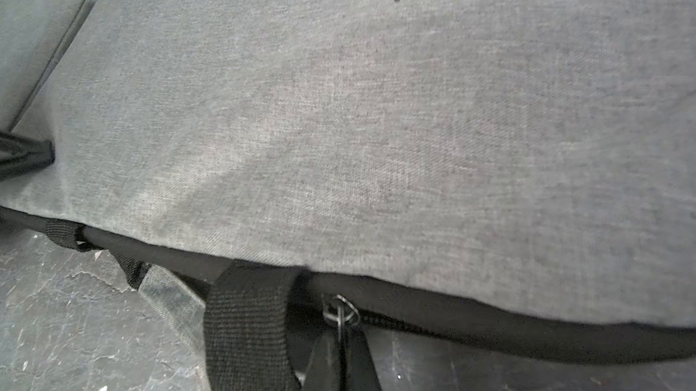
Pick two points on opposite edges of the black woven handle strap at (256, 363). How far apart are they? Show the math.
Physical span ≈ 2.7 cm
Endpoints: (205, 363), (290, 364)
Span in pixels = √((290 − 205)² + (364 − 363)²) = 85 px
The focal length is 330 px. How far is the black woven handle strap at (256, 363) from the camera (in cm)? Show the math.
Distance = focal length × physical span / span in pixels = 330 × 2.7 / 85 = 10.5 cm
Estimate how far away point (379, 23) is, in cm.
13.6
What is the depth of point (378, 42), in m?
0.132
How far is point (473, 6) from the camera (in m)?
0.124
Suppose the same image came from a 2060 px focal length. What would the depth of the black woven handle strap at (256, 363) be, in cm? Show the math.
Distance = focal length × physical span / span in pixels = 2060 × 2.7 / 85 = 65.4 cm
